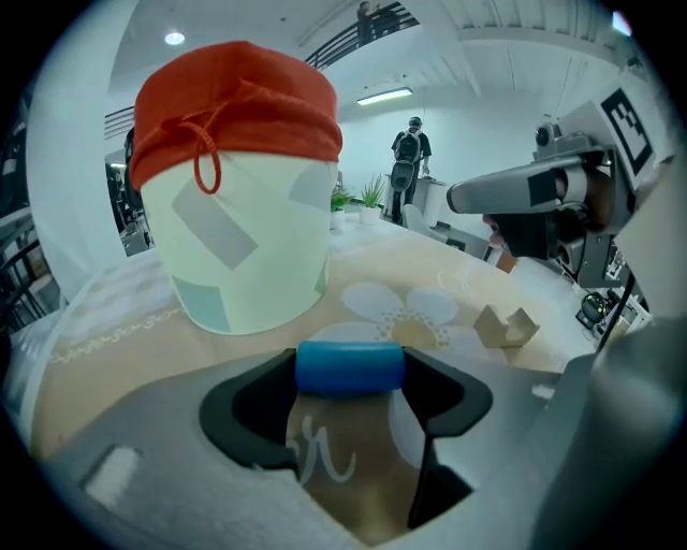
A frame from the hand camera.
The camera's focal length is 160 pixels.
Out of the point at (434,293) and the point at (371,127), the one further from the camera is the point at (371,127).
Out of the point at (466,219) and the point at (205,217), the one further from the camera is the point at (466,219).
Out of the point at (289,338) and the point at (281,236), the one further from the camera is the point at (289,338).
